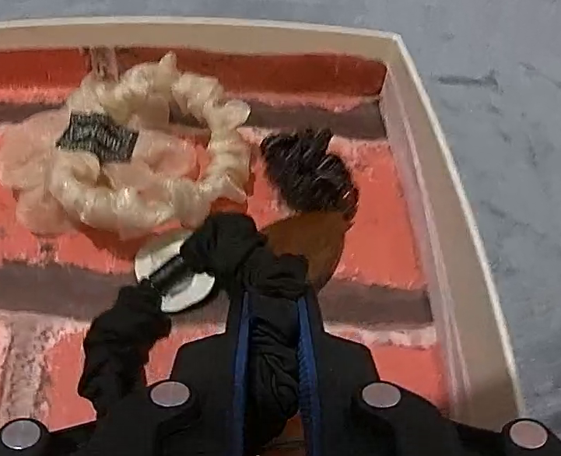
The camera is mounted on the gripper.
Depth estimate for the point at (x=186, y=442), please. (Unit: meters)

0.069 meters

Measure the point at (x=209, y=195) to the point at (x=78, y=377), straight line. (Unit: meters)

0.065 meters

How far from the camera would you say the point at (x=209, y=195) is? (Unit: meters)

0.140 meters

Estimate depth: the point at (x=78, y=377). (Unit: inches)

4.7 inches

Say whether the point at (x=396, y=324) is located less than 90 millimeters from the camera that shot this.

no

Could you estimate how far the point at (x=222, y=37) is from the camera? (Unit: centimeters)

17.7 centimeters

